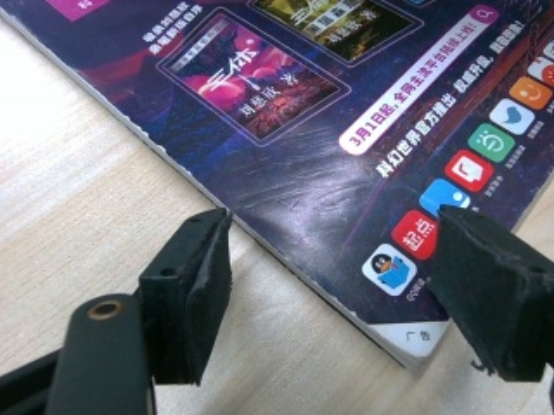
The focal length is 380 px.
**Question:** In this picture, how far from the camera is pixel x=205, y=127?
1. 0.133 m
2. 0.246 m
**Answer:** 1

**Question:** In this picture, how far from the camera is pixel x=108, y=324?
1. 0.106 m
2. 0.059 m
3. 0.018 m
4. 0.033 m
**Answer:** 2

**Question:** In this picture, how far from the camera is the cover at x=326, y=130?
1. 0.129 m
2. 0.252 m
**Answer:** 1

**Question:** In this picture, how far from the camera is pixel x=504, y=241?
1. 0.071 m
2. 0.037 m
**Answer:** 1

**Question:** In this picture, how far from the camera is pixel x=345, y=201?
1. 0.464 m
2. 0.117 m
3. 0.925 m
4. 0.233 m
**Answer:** 2

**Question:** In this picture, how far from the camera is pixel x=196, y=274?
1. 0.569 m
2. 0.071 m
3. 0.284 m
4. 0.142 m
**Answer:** 2

